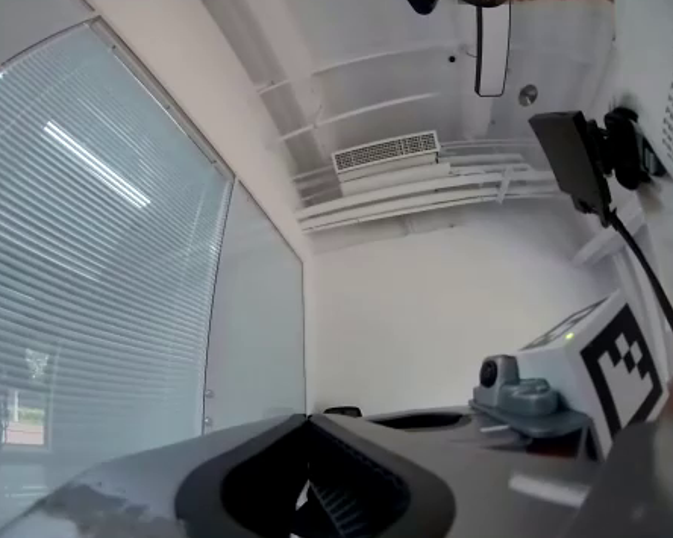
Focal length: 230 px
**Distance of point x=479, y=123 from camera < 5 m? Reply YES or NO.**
YES

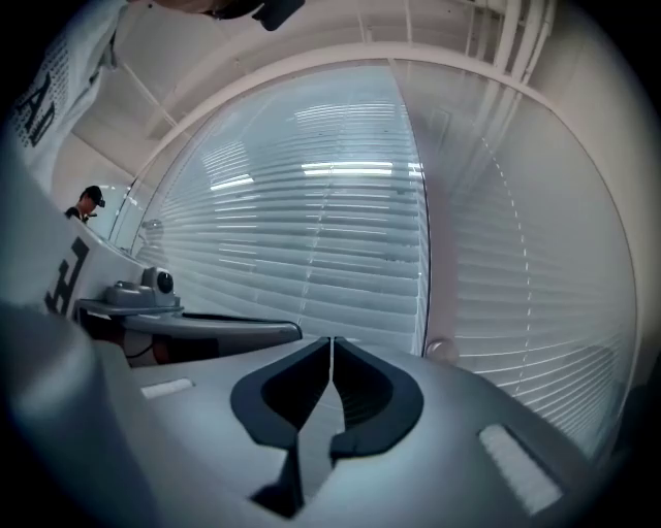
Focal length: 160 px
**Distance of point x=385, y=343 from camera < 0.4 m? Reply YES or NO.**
YES

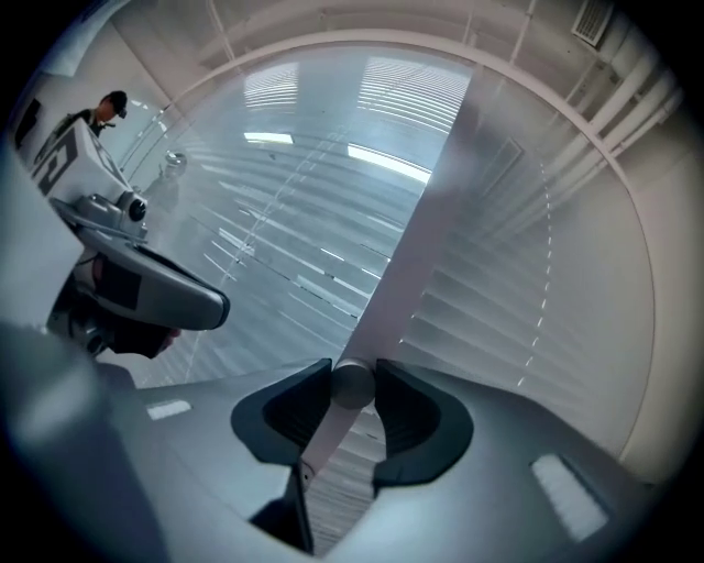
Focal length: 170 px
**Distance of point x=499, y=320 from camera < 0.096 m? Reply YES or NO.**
NO

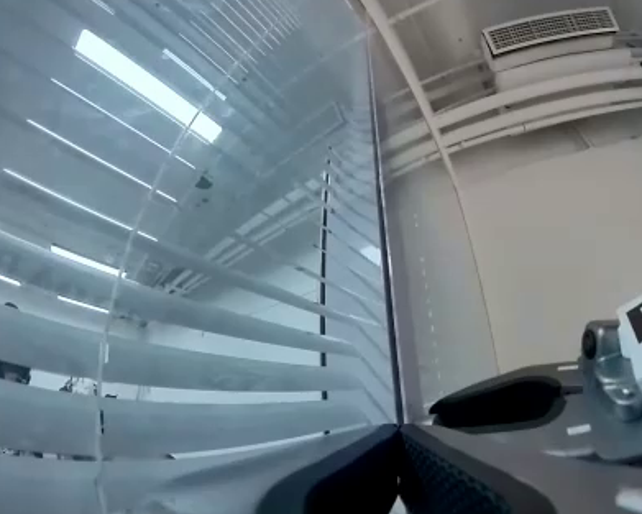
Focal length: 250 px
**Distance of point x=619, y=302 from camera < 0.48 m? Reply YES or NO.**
NO

